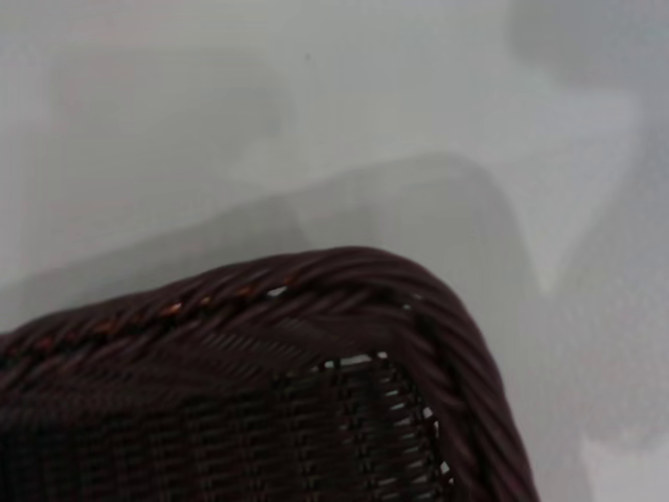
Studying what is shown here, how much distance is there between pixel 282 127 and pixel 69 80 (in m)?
0.12

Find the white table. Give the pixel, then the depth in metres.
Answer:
(209, 104), 0.327 metres

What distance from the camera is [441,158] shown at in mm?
317

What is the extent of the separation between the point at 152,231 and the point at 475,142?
6.70 inches

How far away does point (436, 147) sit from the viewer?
1.042 feet

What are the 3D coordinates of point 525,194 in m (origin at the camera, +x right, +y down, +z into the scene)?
(0.090, -0.029, 0.313)

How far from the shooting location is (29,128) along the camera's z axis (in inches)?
13.24

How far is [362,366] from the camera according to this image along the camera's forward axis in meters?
0.28

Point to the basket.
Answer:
(315,274)

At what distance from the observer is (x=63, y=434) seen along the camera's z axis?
0.29m

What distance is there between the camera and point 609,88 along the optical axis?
0.32 meters

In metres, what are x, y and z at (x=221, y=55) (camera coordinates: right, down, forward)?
(-0.062, -0.101, 0.328)

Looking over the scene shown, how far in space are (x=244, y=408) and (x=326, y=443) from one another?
0.135ft

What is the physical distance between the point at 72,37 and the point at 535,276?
26.9cm

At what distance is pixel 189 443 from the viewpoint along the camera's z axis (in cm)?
29.0

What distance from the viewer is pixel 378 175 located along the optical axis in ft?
1.04
